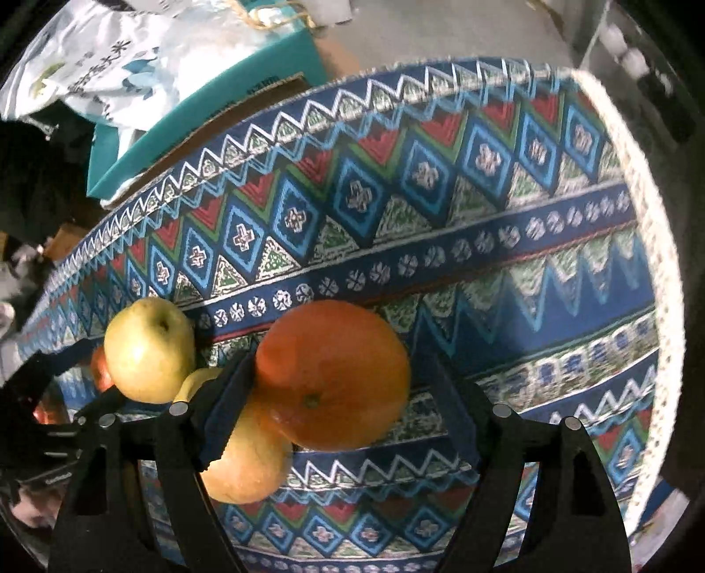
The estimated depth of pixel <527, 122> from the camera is four inches.
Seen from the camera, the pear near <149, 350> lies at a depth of four inches.
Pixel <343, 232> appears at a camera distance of six inches.
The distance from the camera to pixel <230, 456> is four inches.
